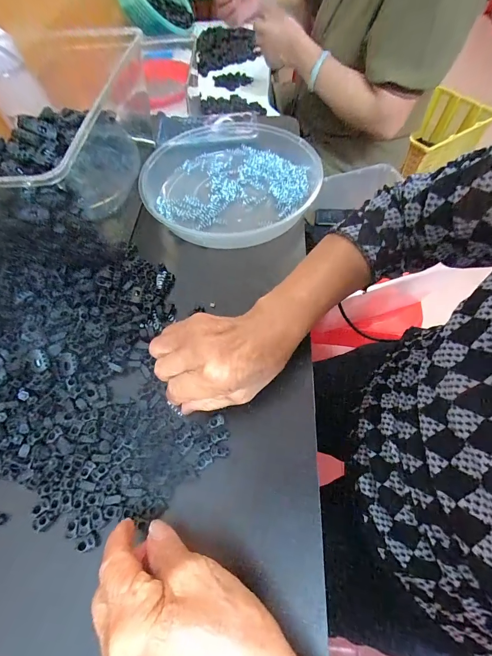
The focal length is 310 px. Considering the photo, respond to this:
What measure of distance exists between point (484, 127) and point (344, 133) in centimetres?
115.5

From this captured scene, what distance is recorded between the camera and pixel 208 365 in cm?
22.1

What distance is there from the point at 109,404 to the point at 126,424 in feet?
0.094

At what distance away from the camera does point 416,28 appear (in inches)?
20.33

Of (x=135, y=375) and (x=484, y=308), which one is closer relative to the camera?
(x=484, y=308)

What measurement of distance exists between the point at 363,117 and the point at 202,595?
0.820 metres

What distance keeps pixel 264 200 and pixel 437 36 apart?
0.511 m

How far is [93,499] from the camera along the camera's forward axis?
248 mm

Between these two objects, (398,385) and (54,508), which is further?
(398,385)

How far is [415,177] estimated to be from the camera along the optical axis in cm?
29.1

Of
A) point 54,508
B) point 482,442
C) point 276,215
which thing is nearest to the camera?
point 482,442

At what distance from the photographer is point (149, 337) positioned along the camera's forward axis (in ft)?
1.018

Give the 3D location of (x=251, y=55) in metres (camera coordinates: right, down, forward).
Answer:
(0.015, -0.785, 0.895)

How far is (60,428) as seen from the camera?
0.272 metres

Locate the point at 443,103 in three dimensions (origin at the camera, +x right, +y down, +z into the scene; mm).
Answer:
(1019, -1155, 1596)

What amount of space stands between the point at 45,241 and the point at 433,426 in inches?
15.83

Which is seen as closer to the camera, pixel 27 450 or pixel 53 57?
pixel 27 450

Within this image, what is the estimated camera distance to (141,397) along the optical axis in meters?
0.288

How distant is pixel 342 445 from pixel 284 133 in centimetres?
49.9

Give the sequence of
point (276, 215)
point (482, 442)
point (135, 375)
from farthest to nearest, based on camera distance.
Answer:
point (276, 215)
point (135, 375)
point (482, 442)

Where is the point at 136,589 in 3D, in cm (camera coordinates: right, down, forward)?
(-5.6, 13.5, 16.0)

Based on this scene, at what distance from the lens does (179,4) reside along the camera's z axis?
3.230 ft

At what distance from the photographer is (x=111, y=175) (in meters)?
0.491
